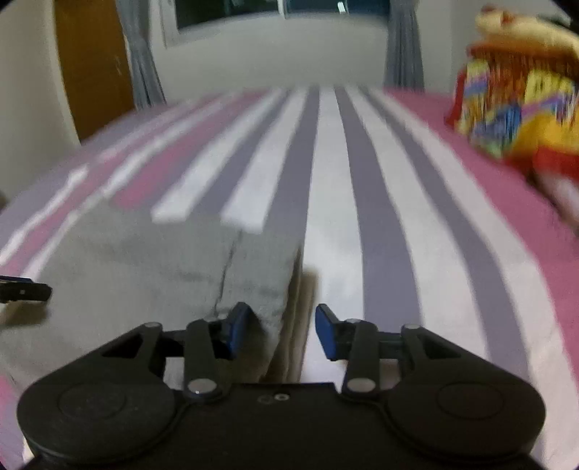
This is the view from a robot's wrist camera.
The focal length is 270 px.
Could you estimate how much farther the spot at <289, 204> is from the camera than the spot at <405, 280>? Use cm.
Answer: 9.4 centimetres
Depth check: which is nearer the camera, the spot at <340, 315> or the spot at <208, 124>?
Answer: the spot at <340, 315>
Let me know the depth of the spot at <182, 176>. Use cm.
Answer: 38.2 centimetres
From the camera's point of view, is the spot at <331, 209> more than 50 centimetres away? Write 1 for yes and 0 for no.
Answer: 0
